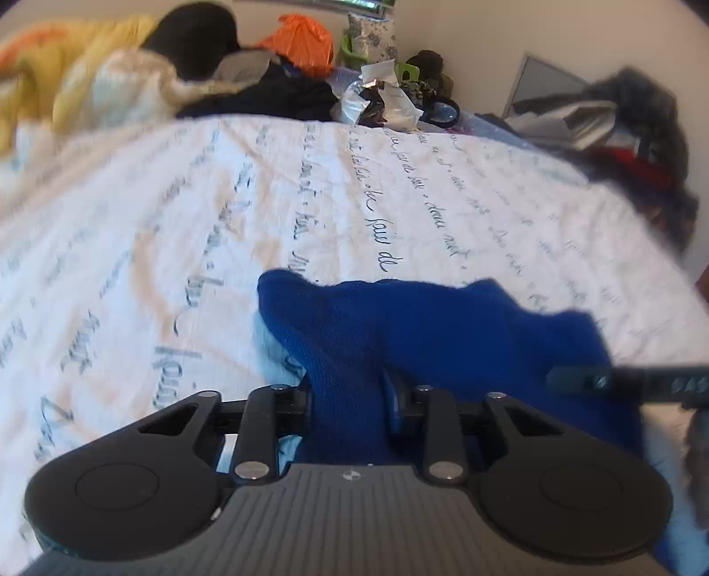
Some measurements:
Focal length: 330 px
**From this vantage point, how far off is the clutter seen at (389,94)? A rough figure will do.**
61 centimetres

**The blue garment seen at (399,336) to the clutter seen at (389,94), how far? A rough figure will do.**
64 centimetres

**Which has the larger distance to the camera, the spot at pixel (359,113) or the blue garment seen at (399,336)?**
The spot at pixel (359,113)

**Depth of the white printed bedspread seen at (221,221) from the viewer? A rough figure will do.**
25 centimetres

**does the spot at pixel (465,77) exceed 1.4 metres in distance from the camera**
Yes

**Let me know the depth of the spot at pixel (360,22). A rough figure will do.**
163 centimetres

